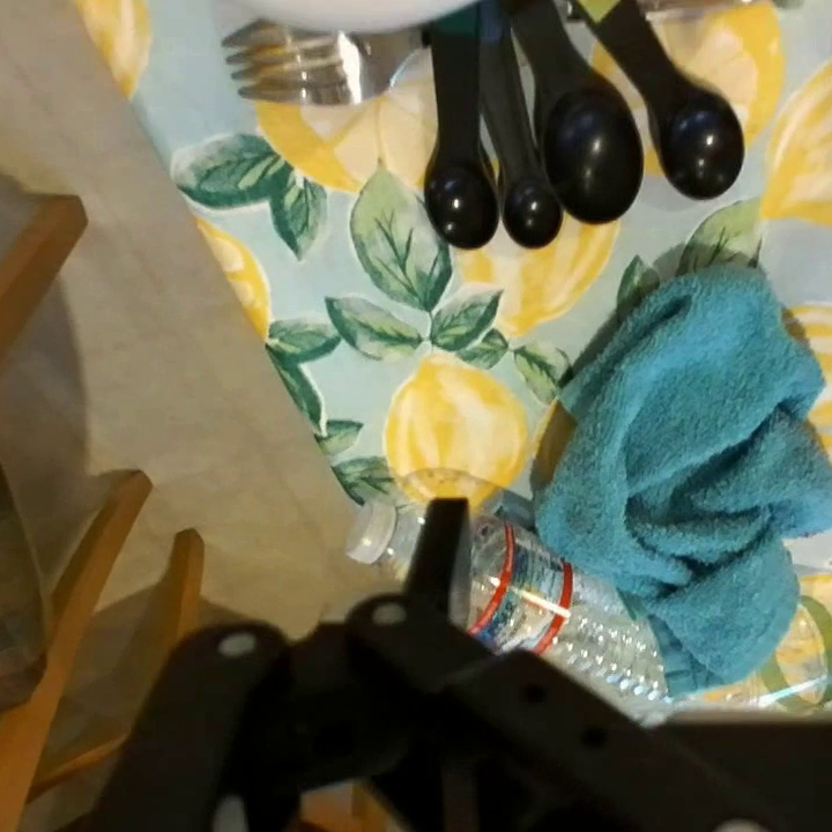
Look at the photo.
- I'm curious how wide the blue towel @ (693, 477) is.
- About 13.5 cm.
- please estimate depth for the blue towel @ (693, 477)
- About 39.0 cm.
